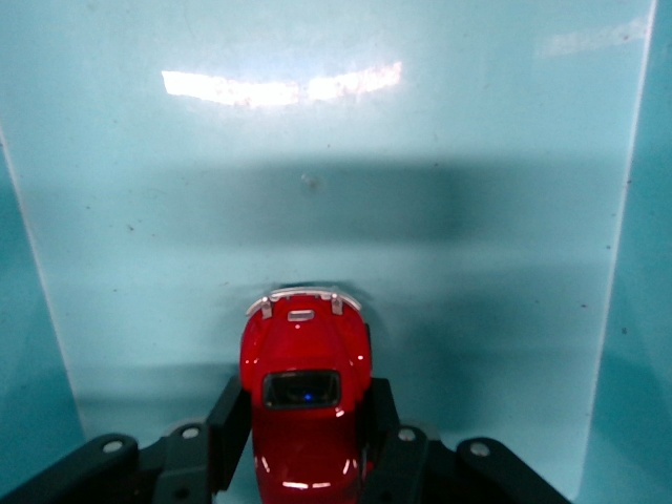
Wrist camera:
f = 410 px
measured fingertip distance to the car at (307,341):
43 millimetres
